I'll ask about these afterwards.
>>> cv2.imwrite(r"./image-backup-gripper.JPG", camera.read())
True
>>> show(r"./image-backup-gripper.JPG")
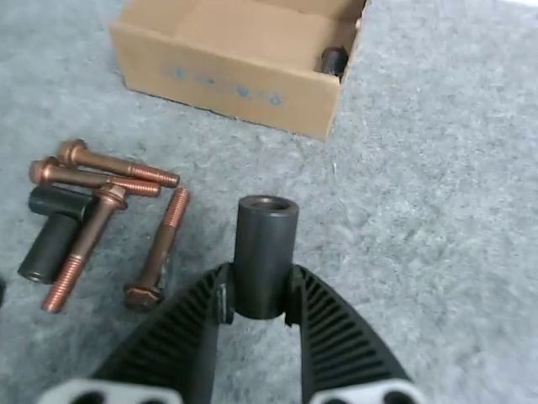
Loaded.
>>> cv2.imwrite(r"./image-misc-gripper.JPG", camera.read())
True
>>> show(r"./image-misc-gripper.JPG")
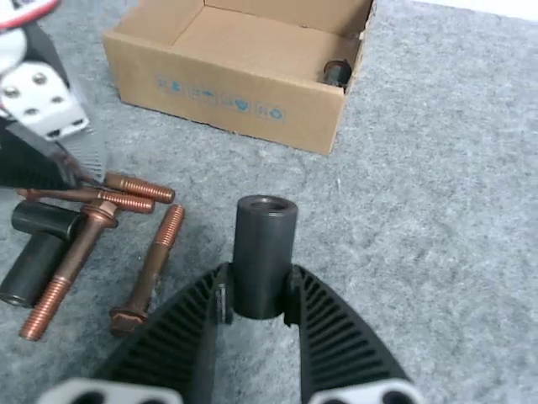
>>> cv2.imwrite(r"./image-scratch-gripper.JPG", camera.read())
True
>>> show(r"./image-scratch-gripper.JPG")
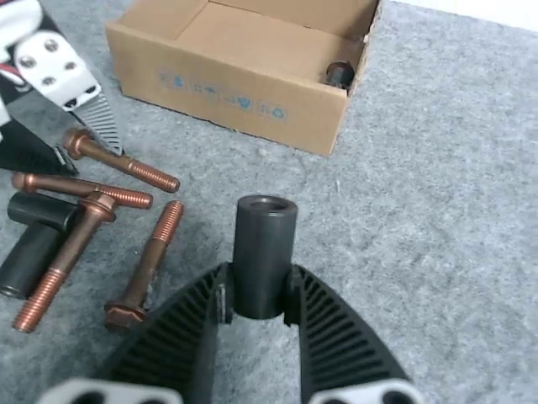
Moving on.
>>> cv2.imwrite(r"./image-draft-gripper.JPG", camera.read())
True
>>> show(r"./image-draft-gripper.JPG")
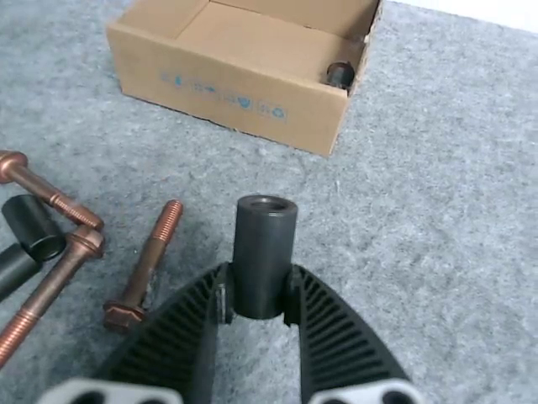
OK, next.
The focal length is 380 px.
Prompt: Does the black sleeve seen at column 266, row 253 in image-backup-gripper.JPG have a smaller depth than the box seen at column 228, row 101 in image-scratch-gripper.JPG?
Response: yes

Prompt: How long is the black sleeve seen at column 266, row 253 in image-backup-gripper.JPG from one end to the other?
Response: about 3.9 centimetres

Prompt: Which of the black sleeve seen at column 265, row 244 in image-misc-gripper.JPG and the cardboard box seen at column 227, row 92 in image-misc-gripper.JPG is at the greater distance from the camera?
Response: the cardboard box

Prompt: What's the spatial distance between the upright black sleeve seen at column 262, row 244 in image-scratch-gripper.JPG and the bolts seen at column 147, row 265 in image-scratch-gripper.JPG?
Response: about 9.2 centimetres

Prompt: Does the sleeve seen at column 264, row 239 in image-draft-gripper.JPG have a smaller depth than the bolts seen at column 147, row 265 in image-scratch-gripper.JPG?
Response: yes

